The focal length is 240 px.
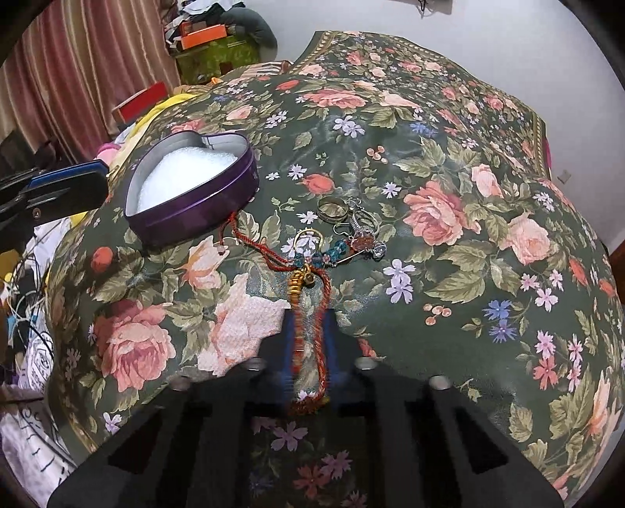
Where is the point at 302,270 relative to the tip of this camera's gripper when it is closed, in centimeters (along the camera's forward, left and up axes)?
(0.7, 0.2, 3.0)

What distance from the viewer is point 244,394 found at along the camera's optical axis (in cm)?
6.4

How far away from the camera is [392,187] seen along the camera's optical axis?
16.6 cm

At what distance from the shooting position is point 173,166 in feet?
0.525

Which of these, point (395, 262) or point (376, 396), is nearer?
point (376, 396)

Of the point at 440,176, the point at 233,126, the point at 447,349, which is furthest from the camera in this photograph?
the point at 233,126

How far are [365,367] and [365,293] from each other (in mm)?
56

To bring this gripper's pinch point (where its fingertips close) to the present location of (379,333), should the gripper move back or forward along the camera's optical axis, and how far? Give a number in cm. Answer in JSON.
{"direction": "back", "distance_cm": 2.0}

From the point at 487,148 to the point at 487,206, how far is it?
0.076m

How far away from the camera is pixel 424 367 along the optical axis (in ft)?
0.284

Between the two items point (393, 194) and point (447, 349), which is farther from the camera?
point (393, 194)

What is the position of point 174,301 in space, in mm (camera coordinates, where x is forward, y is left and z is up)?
(126, 76, -25)

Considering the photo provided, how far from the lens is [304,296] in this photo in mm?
130

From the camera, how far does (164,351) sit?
4.28 inches

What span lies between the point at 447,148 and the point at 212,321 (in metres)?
0.219

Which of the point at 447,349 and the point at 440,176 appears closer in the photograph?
the point at 447,349

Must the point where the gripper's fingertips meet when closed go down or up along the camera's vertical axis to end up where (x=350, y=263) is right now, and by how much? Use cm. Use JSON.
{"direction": "up", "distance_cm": 3.4}

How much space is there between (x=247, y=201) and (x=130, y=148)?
0.305 metres

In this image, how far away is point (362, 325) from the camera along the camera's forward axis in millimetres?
116

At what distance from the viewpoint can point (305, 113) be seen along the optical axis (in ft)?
0.644

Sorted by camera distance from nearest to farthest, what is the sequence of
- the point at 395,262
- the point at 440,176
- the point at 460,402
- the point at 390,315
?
the point at 460,402 → the point at 390,315 → the point at 395,262 → the point at 440,176

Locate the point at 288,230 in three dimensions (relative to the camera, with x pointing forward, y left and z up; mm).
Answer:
(151, 10, 18)

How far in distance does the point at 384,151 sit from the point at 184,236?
0.547ft

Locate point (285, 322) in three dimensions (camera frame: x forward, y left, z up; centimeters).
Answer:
(10.8, 0.9, -2.9)

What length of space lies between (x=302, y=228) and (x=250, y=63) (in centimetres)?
177.9

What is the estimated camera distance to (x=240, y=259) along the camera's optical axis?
0.140 metres

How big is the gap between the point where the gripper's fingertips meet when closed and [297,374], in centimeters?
3.0
